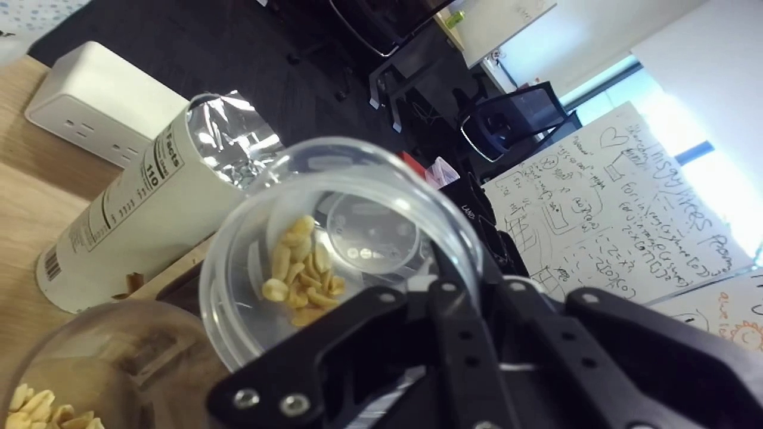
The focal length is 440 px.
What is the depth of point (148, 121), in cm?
39.3
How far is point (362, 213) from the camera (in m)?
0.169
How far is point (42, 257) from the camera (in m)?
0.316
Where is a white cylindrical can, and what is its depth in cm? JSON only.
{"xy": [165, 204], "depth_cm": 24.4}
